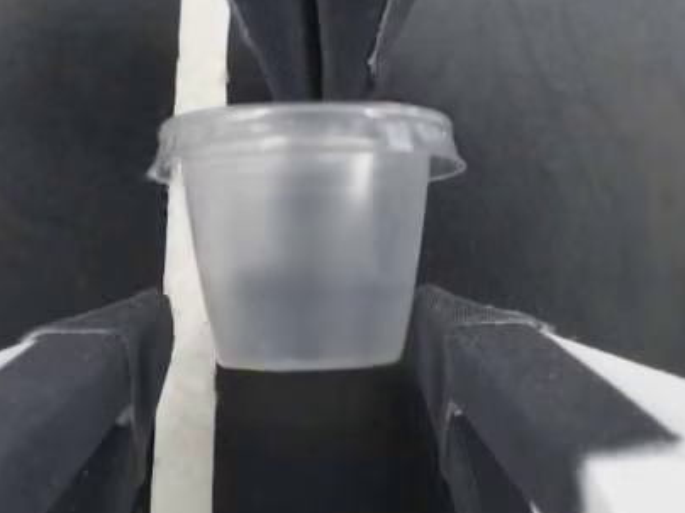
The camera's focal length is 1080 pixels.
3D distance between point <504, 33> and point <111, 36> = 7.0 cm.
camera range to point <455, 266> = 17.8 cm.
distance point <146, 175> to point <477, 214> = 5.6 cm.
